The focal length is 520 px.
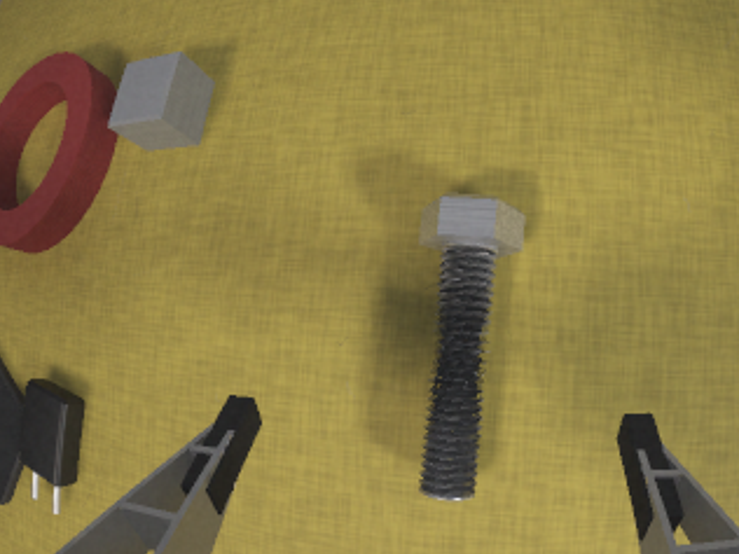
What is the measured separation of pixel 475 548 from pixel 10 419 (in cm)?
25.2

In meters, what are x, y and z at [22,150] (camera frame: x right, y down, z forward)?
(-0.227, -0.082, 0.280)

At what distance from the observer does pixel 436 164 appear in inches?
7.85

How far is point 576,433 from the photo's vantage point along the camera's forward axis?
0.17 metres

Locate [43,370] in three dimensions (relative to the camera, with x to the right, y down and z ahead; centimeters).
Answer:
(-18.1, 4.7, 24.4)

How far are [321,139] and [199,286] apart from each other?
8.2 cm

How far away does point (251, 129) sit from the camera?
0.23 m

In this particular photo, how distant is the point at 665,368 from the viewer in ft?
0.53

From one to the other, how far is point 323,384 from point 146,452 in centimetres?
9.7

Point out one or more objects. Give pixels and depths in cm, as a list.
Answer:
- block (162,101): 20.4 cm
- bolt (464,319): 16.4 cm
- plug (52,435): 21.5 cm

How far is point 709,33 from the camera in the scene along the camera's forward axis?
17.6 centimetres

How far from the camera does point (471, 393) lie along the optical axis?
160 millimetres

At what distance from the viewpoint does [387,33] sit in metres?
0.22

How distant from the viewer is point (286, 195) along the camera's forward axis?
0.22m
